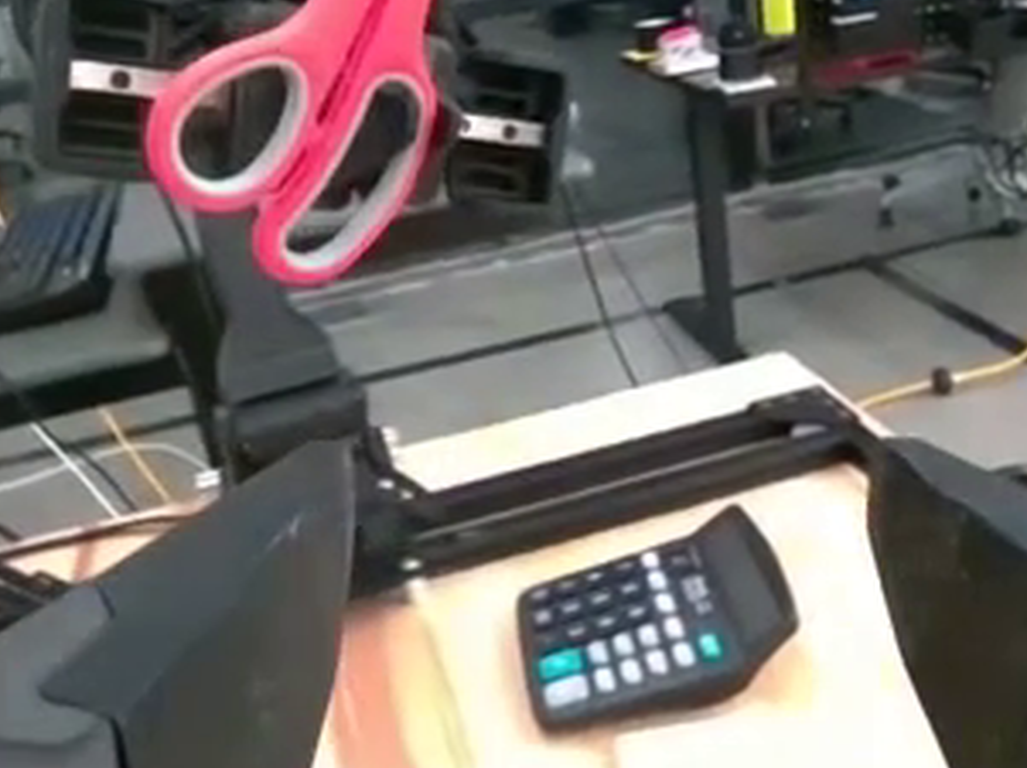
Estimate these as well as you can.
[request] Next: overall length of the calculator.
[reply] 0.152 m
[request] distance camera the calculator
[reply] 0.617 m
